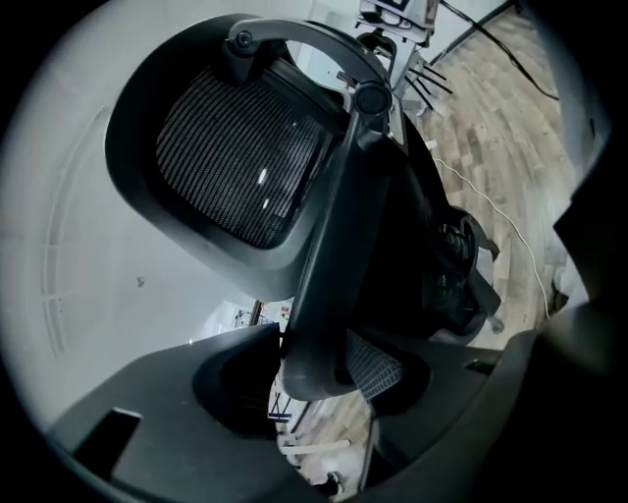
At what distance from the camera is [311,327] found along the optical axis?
99mm

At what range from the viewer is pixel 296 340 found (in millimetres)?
98

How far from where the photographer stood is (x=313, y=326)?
0.099 meters

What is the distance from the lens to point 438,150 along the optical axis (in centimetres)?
94.1

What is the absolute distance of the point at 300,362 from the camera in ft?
0.326
